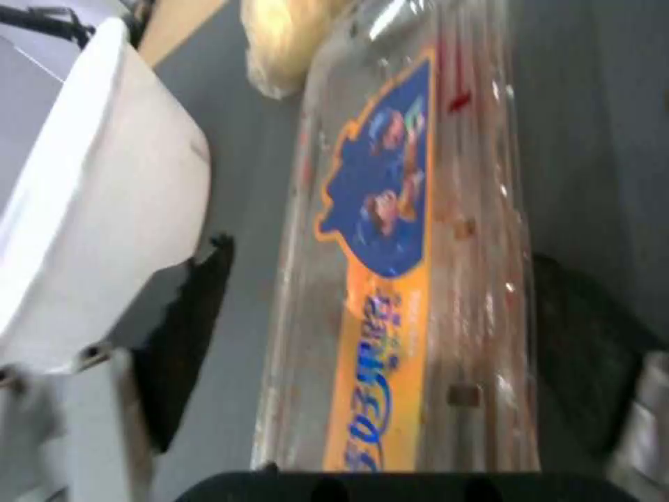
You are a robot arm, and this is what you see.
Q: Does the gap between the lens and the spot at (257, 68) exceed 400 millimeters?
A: No
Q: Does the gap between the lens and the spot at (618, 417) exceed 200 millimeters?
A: No
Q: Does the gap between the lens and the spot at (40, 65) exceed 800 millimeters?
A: Yes
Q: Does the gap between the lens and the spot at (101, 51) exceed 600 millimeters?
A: No
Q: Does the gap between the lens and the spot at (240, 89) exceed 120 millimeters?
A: Yes
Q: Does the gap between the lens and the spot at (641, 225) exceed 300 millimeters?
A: No
